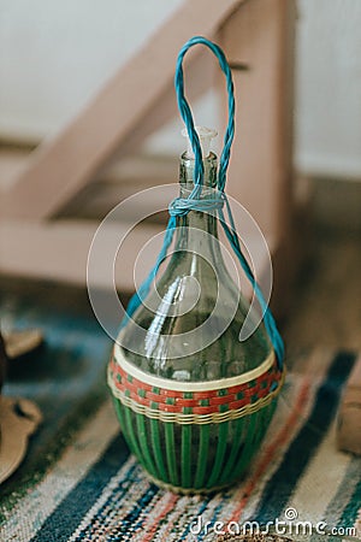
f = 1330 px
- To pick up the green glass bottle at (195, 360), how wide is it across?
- 0.134 meters
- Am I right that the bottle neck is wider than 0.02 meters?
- Yes
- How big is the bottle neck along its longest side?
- 0.076 meters
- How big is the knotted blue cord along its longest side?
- 0.274 meters
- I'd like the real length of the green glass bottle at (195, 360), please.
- 0.297 meters
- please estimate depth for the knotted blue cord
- 1.075 meters
